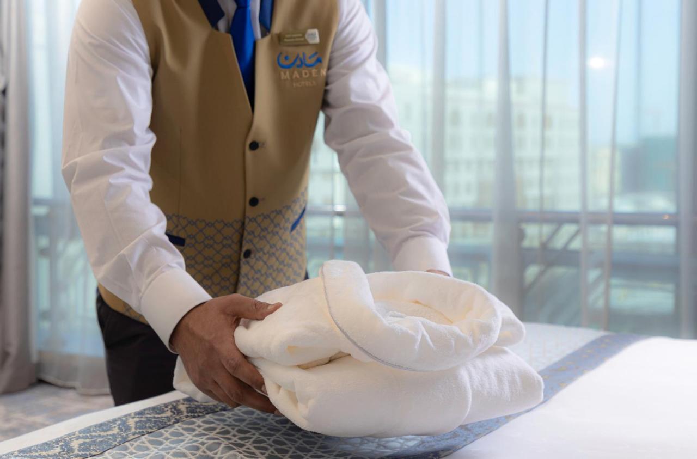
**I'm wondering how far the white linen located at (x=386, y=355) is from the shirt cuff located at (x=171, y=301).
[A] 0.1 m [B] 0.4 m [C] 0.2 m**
[B] 0.4 m

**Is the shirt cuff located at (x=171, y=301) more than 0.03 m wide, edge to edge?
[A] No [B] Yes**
[B] Yes

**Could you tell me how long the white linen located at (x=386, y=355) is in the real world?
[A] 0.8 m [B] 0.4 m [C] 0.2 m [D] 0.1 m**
[B] 0.4 m

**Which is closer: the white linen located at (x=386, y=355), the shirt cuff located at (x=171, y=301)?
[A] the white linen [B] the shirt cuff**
[A] the white linen

